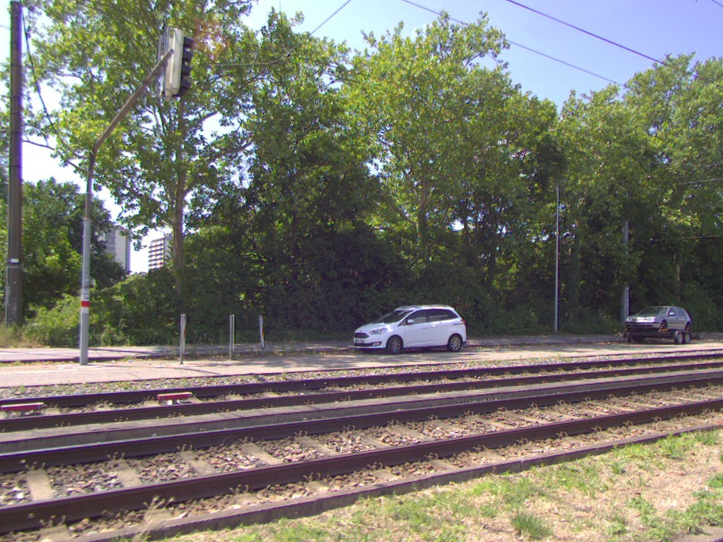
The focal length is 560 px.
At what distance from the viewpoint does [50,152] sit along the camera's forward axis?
57.8 feet

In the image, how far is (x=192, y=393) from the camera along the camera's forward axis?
8.55 meters

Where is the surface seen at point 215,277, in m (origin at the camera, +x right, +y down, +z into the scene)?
(-5.80, 0.26, 21.81)

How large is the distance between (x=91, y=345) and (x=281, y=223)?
38.8ft

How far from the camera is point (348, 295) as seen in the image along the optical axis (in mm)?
24687

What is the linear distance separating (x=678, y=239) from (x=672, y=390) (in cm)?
3376

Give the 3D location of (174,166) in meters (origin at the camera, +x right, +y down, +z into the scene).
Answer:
(-6.51, -3.49, 19.31)

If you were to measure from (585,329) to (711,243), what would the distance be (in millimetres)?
17690

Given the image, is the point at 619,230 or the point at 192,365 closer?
the point at 192,365

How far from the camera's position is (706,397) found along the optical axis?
874cm

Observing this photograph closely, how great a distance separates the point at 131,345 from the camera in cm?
1731

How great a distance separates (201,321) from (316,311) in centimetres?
589

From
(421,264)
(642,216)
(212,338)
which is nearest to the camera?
(212,338)

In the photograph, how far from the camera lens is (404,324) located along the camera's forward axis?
19495 millimetres

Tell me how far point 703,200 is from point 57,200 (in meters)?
68.5

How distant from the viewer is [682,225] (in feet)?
131

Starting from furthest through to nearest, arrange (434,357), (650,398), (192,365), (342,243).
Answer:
(342,243), (434,357), (192,365), (650,398)

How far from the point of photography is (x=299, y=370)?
11.2m

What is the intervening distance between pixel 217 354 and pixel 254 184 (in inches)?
350

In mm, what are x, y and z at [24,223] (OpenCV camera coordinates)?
(-11837, -1600, 19211)

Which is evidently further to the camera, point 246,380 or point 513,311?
point 513,311

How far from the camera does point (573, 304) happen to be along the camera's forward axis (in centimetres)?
3492

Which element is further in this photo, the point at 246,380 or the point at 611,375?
the point at 611,375
